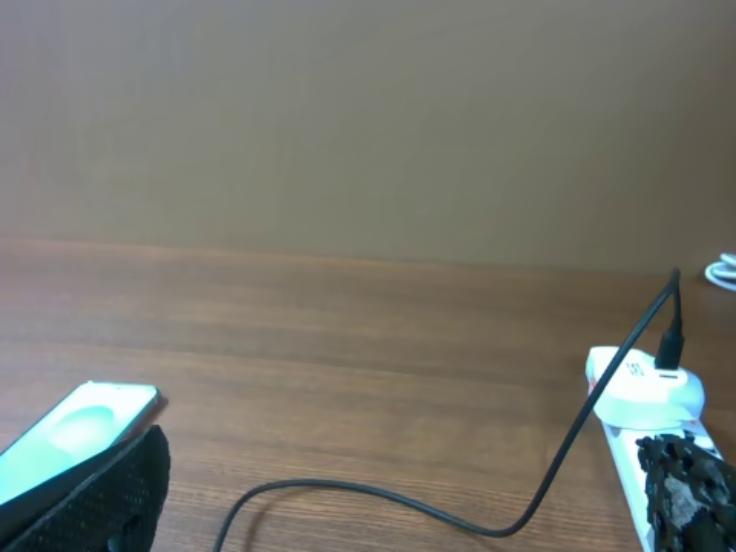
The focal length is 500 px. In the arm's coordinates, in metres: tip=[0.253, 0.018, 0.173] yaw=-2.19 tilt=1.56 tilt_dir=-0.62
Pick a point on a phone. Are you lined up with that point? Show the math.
Phone: at (101, 411)
Spot straight below the gripper: below the picture
Error right in the picture ~ -0.219 m
Error up in the picture ~ 0.210 m
Picture right, in the arm's axes = (cos(yaw), sin(yaw)) = (cos(-2.19), sin(-2.19)) = (-0.580, -0.814)
Picture up, in the arm's axes = (-sin(yaw), cos(yaw)) = (0.814, -0.580)
Move = error right * picture right + error up * picture up = -0.219 * (-0.580, -0.814) + 0.210 * (0.814, -0.580) = (0.298, 0.056) m
New position = tip + move = (0.253, 0.018) + (0.298, 0.056) = (0.551, 0.074) m
Distance to move = sqrt(0.298**2 + 0.056**2) = 0.303 m
Lined up (within 0.02 m)? 0.303 >= 0.02, so no
